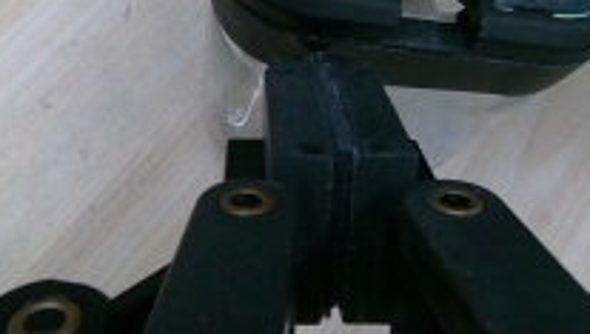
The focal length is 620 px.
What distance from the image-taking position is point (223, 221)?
0.232ft

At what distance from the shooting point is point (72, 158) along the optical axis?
169mm

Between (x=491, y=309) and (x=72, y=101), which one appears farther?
(x=72, y=101)

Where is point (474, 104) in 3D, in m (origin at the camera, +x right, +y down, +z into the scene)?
(0.035, -0.013, 0.122)

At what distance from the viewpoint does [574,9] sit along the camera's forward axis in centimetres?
9.8

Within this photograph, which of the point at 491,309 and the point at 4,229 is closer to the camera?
the point at 491,309

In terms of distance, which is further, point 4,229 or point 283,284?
point 4,229

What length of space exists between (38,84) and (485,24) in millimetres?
129

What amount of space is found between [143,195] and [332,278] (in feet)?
0.320

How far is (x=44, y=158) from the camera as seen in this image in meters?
0.168

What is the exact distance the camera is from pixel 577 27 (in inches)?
3.86

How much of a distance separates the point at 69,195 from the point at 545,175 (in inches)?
5.46

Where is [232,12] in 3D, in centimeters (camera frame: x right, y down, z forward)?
(-1.0, -2.4, 9.6)

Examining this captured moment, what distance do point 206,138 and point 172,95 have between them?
0.017 metres

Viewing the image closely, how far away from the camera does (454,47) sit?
100 mm

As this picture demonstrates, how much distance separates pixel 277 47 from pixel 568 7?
4.7 centimetres

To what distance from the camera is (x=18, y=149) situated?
0.168 metres

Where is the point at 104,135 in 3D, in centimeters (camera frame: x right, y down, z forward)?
(-5.4, -0.9, 17.2)

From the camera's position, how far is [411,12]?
0.100 meters

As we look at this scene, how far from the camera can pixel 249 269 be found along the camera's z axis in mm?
63
